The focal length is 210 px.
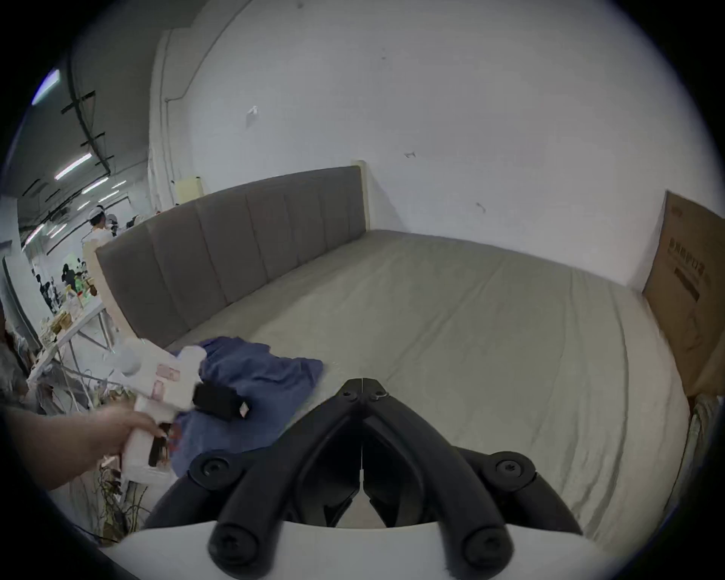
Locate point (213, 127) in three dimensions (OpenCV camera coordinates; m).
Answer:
(-1.838, -2.007, 1.690)

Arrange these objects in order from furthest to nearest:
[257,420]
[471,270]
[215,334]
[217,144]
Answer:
[217,144], [471,270], [215,334], [257,420]

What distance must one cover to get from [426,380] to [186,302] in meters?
0.663

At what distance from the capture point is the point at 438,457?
5.0 cm

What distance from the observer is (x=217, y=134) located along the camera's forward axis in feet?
5.610

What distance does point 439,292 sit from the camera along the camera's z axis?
1.829ft

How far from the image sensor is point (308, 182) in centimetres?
74.7

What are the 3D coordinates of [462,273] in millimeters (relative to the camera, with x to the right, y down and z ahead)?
(318, -53, 634)

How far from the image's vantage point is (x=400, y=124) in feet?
2.575

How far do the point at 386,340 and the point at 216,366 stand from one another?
36.8 centimetres

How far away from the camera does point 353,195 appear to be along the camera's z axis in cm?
97.8

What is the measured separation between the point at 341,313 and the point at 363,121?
3.218ft

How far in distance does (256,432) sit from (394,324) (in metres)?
0.347

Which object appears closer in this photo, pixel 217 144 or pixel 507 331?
pixel 507 331

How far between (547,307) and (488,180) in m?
0.565

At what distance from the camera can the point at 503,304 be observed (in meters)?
0.477

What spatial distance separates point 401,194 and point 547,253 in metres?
0.735

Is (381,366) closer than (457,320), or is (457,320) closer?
(381,366)

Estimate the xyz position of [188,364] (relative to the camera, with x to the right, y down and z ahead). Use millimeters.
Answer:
(-262, 111, 239)

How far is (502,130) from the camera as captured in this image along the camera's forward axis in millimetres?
558

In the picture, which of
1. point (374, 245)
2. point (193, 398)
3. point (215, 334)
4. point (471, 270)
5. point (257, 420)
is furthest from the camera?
point (374, 245)

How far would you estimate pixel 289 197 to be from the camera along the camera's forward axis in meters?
0.700

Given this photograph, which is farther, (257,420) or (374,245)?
(374,245)
